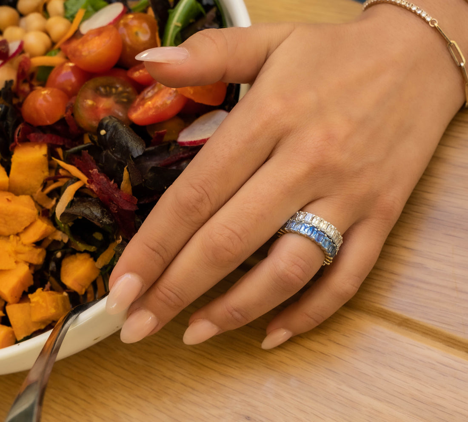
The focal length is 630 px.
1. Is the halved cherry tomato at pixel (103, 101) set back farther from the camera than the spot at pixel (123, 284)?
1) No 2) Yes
2)
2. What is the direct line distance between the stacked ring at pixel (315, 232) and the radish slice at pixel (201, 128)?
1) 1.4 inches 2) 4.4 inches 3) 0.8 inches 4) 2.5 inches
4)
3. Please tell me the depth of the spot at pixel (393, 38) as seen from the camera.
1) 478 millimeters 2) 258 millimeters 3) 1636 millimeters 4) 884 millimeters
2)
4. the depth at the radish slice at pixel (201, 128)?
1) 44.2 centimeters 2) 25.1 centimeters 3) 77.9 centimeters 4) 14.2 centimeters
2)
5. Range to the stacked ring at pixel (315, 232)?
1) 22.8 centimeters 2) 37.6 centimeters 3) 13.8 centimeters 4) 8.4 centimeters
1)
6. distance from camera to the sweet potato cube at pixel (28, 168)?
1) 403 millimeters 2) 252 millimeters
2)
